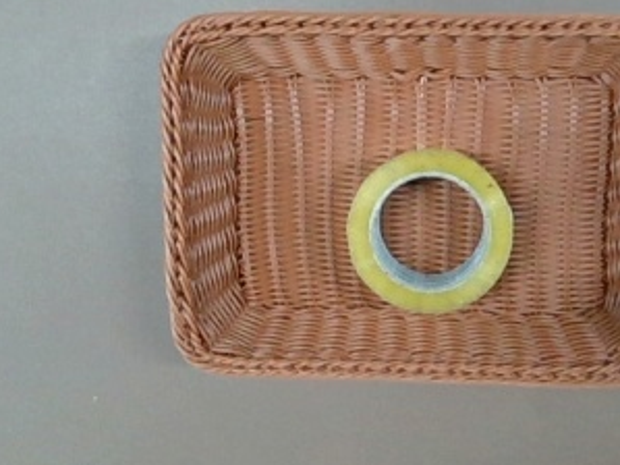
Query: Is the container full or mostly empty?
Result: It is mostly empty, with just one item inside.
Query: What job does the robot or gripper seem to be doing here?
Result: Picking or placing a tape roll
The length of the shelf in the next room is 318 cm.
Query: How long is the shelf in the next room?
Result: The shelf in the next room is 318 cm long.
Query: Compute the depth of point (339, 34) in camera coordinates. In millimeters, please.
Result: 530 millimeters
Query: Checking: how far is the basket seen at (193, 214) from my camera right now in millimeters?
Result: 572 millimeters
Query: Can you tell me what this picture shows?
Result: A roll of yellowish tape lies in a brown woven basket on a plain grey surface, seen from above.
